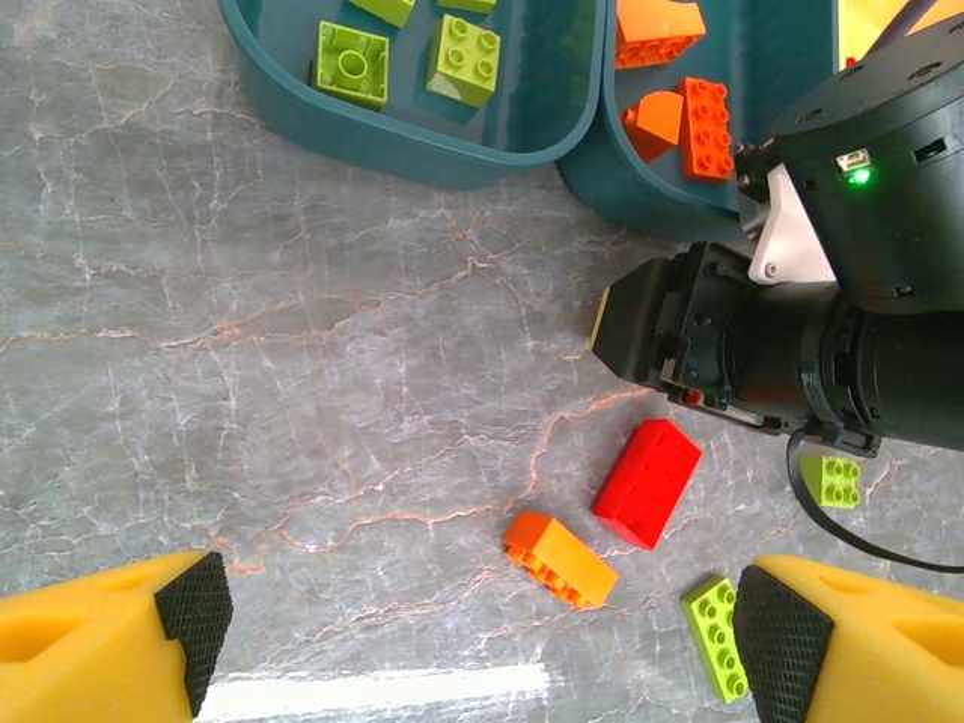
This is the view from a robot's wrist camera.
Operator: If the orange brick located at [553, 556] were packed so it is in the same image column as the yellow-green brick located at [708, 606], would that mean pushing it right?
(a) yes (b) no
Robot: a
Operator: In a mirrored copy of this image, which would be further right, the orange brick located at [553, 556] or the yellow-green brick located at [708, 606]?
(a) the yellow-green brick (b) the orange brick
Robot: b
